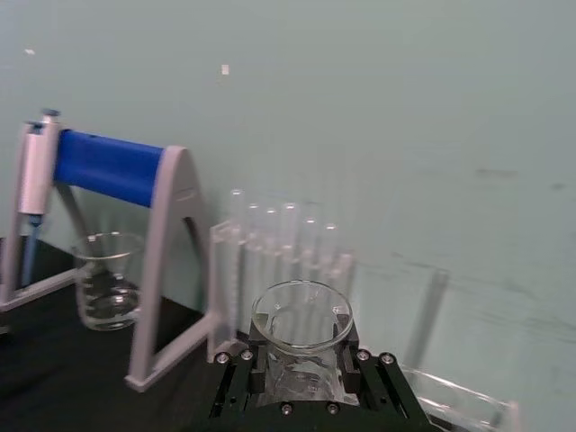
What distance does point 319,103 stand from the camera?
0.38 meters

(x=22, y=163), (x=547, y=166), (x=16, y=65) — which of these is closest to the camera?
(x=547, y=166)

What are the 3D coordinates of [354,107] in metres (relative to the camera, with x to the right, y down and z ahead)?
(0.070, -0.111, 0.362)

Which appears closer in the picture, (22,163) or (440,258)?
(440,258)

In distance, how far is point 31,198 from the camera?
45.0 centimetres

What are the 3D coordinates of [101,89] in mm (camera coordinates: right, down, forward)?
(-286, -197, 545)

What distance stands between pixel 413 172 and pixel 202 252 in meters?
0.28

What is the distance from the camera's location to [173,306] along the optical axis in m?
0.57

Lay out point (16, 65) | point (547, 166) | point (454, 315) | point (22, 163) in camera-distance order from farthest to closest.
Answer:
point (16, 65) > point (22, 163) > point (454, 315) > point (547, 166)

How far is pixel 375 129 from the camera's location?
35.7cm

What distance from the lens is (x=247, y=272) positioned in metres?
0.48

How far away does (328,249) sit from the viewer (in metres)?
0.36

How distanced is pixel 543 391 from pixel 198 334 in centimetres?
39.8

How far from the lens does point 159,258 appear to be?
38.5 centimetres

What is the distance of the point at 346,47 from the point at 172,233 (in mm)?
268

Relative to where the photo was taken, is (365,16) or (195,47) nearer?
(365,16)

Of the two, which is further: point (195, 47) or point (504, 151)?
point (195, 47)

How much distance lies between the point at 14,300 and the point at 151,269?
0.987 ft

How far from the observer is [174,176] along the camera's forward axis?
1.237 feet

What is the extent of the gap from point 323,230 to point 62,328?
40.3 centimetres

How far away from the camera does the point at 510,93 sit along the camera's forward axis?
295 mm

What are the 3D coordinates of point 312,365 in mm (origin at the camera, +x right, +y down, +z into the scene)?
(11, 61, 145)

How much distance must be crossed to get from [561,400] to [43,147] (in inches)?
25.19
